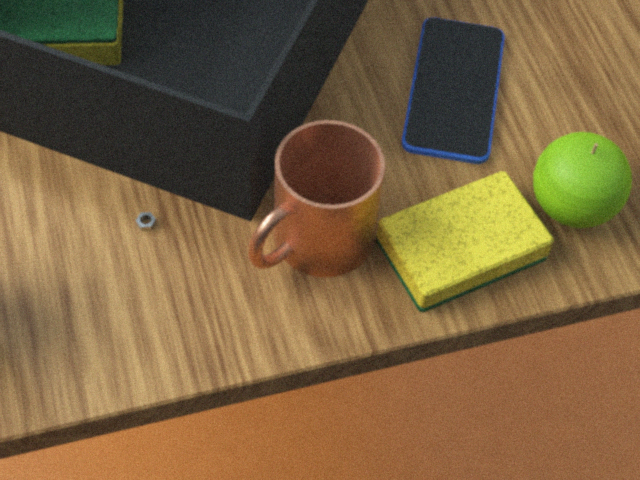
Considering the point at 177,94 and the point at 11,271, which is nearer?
the point at 177,94

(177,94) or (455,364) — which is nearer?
(177,94)

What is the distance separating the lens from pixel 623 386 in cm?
185.1

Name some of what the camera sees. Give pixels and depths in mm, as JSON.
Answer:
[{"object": "nut", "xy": [143, 218], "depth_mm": 853}, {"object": "mug", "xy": [326, 178], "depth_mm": 854}]

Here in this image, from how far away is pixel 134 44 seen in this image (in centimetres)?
94.8

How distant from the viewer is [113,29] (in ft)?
2.991

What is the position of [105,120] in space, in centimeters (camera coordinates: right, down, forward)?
(-15.6, -8.7, 82.5)

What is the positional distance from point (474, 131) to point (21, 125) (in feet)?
1.165

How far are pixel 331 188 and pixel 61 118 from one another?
8.22 inches

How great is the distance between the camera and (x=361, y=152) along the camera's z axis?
0.812 m

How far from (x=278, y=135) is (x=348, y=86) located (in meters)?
0.114

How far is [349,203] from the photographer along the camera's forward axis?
0.763 meters

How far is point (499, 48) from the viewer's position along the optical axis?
0.955 meters

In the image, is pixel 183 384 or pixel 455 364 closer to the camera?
pixel 183 384

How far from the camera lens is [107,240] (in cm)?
84.5

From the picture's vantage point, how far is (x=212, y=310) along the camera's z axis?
2.677ft

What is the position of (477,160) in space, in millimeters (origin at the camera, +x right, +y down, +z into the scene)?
(124, -62, 892)

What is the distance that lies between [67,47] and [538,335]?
117.9 cm
